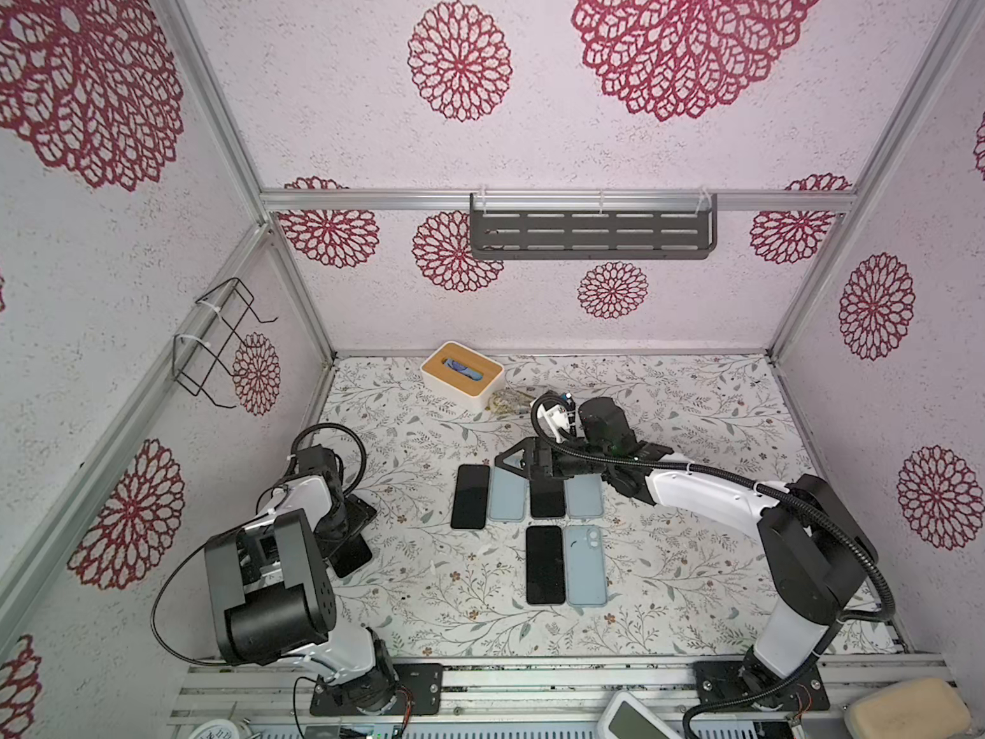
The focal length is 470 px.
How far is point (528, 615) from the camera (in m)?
0.83
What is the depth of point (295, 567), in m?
0.46
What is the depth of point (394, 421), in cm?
109.9
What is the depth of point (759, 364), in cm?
122.8
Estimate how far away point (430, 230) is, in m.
1.01
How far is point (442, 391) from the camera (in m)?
1.10
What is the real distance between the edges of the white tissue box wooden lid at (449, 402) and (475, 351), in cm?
15.0
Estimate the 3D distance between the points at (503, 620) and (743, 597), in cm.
43.3
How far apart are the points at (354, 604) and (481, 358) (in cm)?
59.0
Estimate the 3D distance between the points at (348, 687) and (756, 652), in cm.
56.4
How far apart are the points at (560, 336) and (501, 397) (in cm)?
26.8
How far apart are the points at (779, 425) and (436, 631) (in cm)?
86.1
